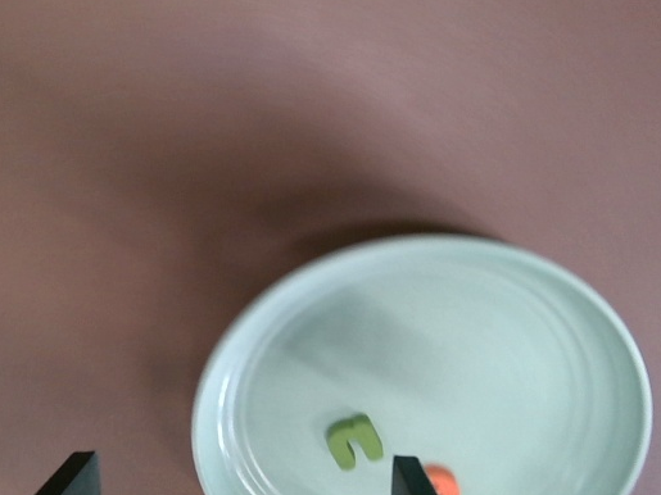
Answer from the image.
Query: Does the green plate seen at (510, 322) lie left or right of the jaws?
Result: right
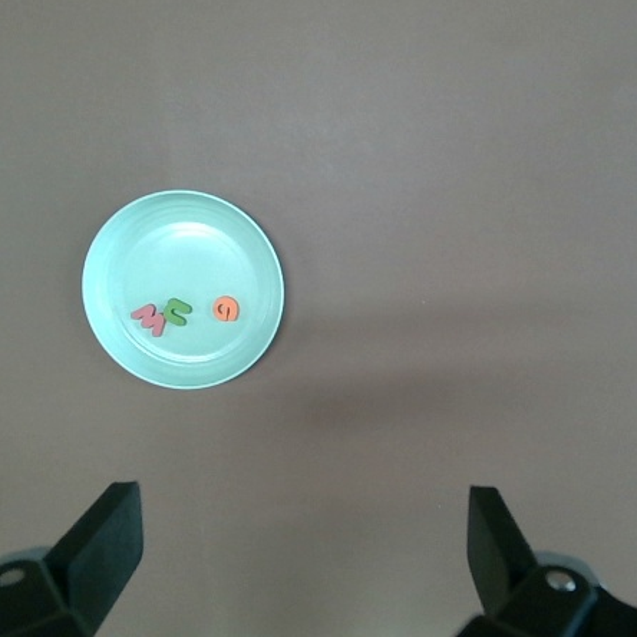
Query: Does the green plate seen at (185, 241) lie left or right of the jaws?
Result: left
